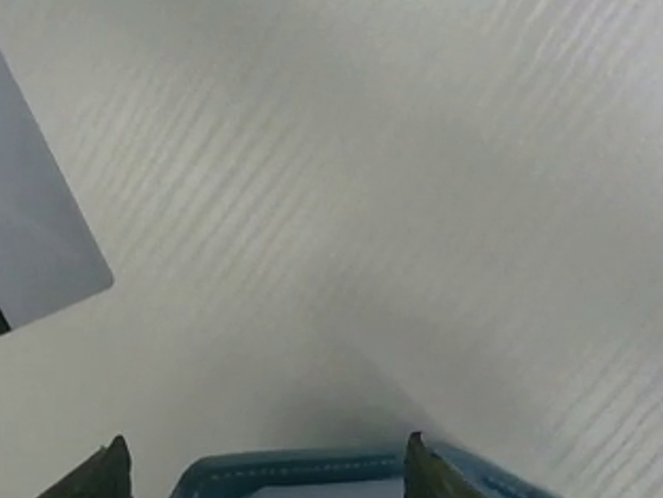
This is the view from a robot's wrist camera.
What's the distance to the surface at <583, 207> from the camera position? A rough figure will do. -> 0.19m
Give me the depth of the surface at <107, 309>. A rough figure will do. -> 0.22m
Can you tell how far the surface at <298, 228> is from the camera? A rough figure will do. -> 0.20m
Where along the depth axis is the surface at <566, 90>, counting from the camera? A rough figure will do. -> 0.19m
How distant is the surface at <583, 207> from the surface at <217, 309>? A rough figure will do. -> 0.09m
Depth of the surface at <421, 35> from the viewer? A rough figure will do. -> 0.19m
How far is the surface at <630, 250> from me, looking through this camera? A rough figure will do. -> 0.19m
